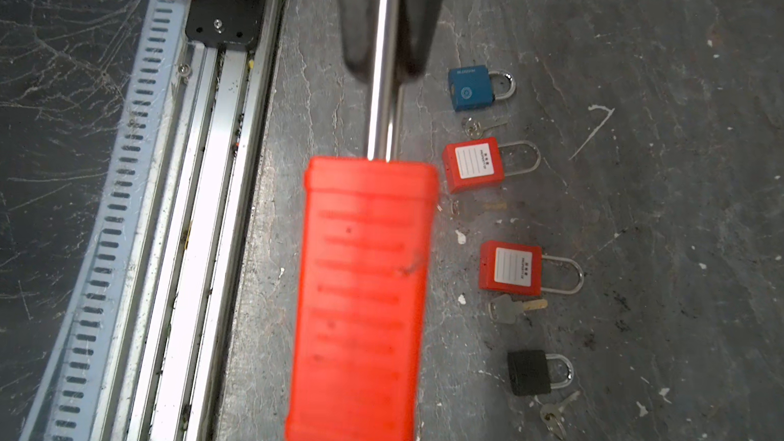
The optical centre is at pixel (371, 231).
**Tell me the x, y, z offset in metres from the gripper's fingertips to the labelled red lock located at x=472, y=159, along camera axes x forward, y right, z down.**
[0.211, 0.106, -0.114]

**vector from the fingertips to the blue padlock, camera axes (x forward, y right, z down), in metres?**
[0.230, 0.113, -0.178]

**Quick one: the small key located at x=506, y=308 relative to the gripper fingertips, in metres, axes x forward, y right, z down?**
[0.207, 0.134, 0.009]

